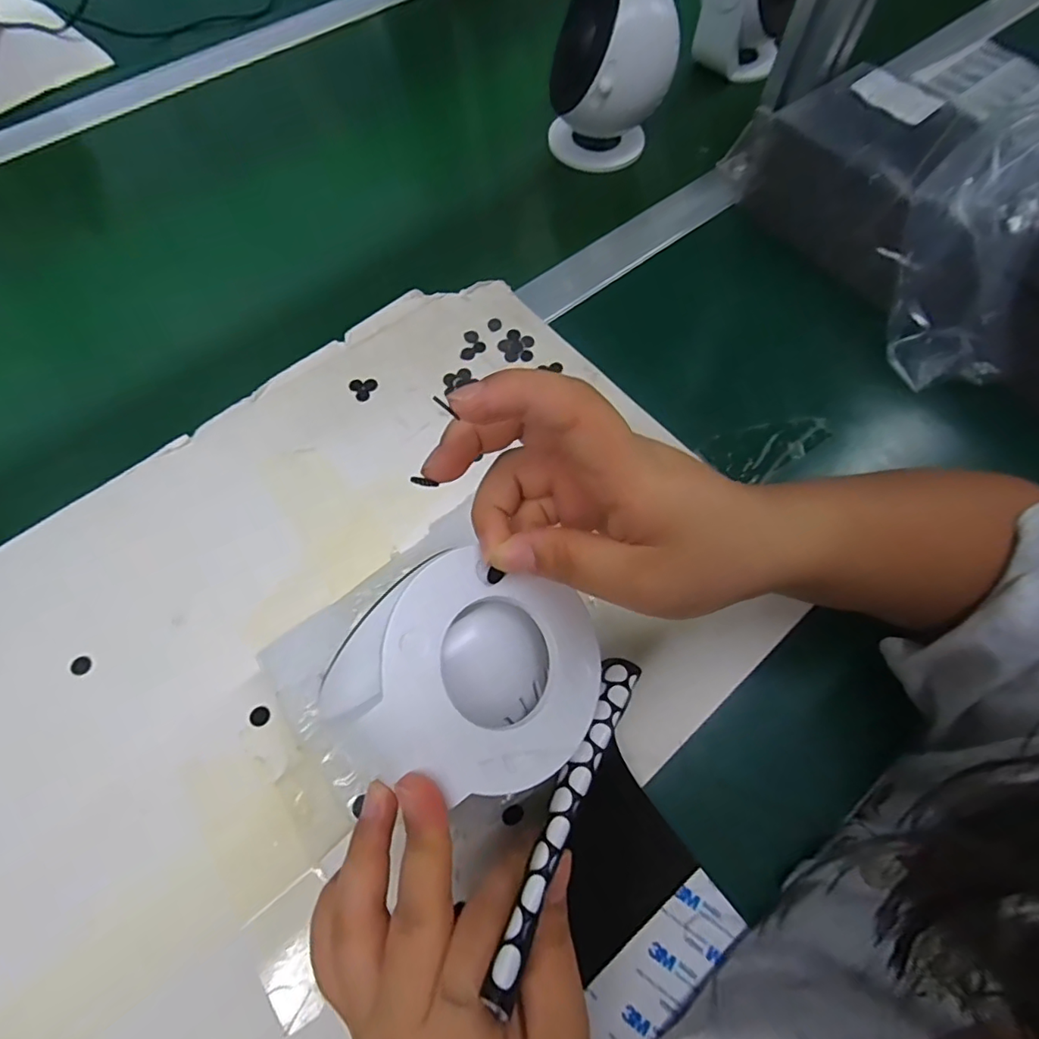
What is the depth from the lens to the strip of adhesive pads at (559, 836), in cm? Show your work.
Edges: (623, 659), (490, 1012)
Real size across the view ~ 13.3 cm
Apparent size = sqrt((623 - 490)**2 + (1012 - 659)**2) = 377 px
Focal length ~ 550 px
Depth = focal length * real size / apparent size = 550 * 13.3 / 377 = 19.4 cm
